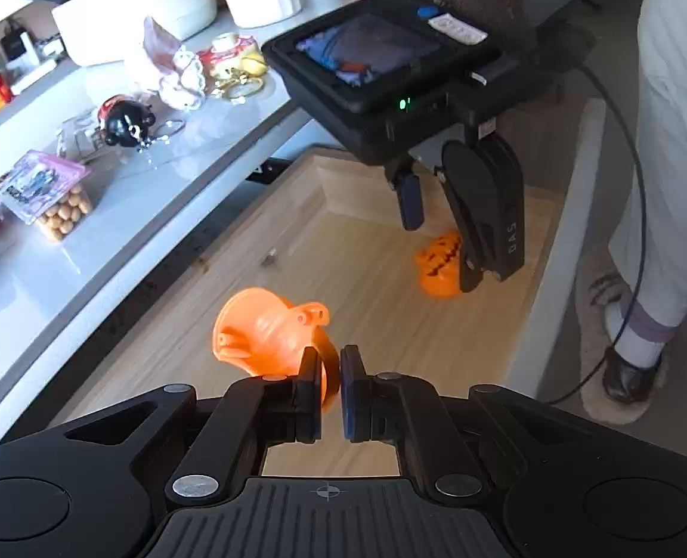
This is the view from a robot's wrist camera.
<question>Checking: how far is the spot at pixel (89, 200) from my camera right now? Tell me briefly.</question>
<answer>Roughly 216 mm from the viewpoint.</answer>
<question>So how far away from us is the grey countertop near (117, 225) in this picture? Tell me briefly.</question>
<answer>205 mm from the camera.</answer>
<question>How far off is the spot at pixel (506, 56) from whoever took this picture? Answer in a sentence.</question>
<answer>Its depth is about 169 mm.</answer>
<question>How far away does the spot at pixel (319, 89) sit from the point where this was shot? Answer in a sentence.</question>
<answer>The camera is 176 mm from the spot at pixel (319, 89).</answer>
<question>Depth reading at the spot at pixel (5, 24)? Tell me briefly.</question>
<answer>Somewhere near 1212 mm.</answer>
